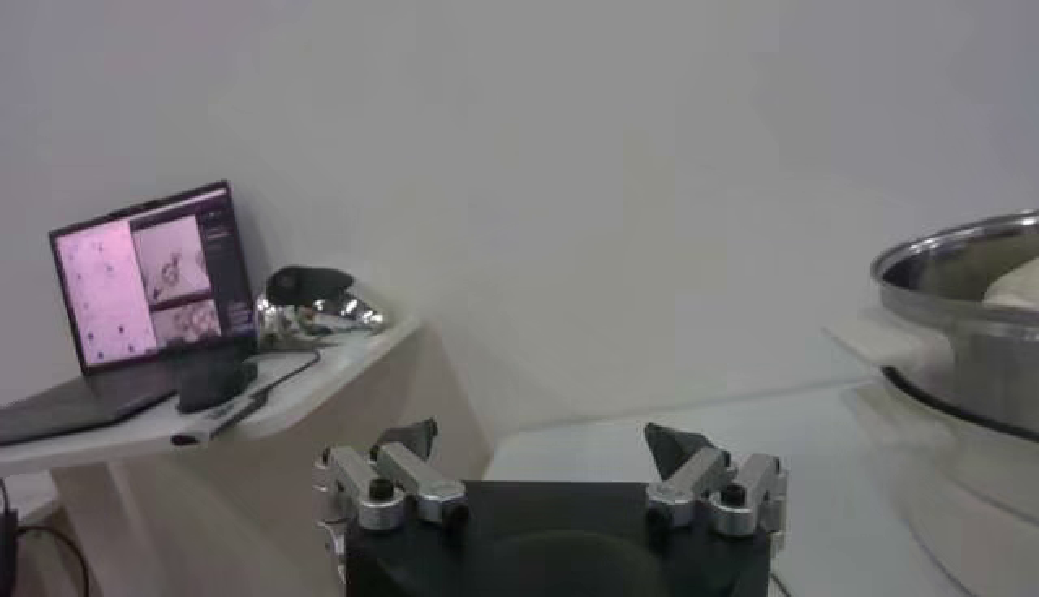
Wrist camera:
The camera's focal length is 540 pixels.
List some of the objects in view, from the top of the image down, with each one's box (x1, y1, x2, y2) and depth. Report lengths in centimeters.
black laptop: [0, 182, 255, 445]; 89.0 cm
silver metal pot: [872, 211, 1039, 441]; 44.3 cm
black computer mouse: [266, 266, 354, 307]; 77.7 cm
white electric cooker: [830, 310, 1039, 597]; 33.3 cm

